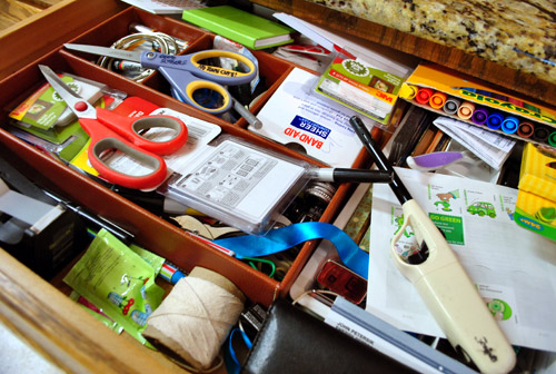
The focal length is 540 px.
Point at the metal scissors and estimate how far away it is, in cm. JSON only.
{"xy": [186, 70], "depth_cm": 52.4}
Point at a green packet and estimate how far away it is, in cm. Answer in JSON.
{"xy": [118, 283], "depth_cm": 43.9}
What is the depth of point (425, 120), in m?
0.502
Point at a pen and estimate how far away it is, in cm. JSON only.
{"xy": [95, 219], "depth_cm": 45.9}
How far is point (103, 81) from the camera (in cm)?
54.2
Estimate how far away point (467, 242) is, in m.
0.435
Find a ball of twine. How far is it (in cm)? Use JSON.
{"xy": [196, 317], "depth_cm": 40.0}
